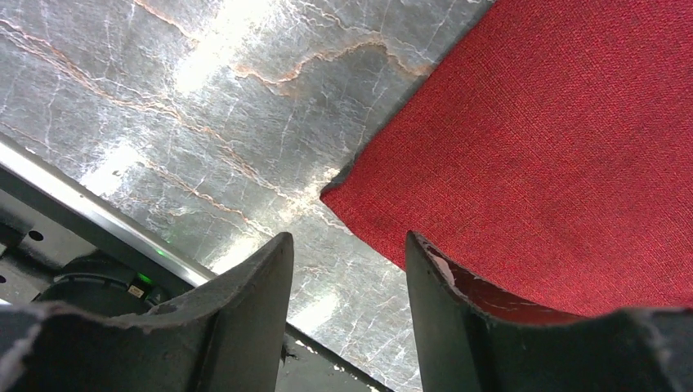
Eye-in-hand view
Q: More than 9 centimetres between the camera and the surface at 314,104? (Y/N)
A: Y
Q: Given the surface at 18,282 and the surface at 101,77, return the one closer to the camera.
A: the surface at 101,77
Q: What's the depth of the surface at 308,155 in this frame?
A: 15.8 centimetres
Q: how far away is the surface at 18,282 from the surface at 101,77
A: 12.6 centimetres
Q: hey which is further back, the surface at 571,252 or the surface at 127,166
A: the surface at 571,252
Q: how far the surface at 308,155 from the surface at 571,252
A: 15.1 centimetres
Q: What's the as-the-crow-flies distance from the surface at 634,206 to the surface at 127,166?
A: 24.6 centimetres
